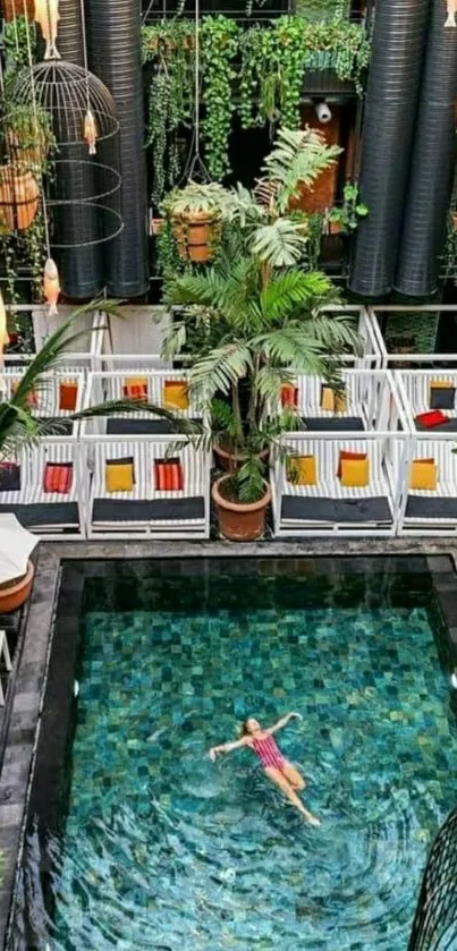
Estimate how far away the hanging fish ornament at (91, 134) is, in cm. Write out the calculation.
Endpoints: (88, 107), (94, 154)
Actual size ≈ 38.0 cm
Apparent size = √((94 - 88)² + (154 - 107)²) = 47 px
Focal length ≈ 1030 px
Depth = focal length · actual size / apparent size = 1030 · 38.0 / 47 = 832.8 cm
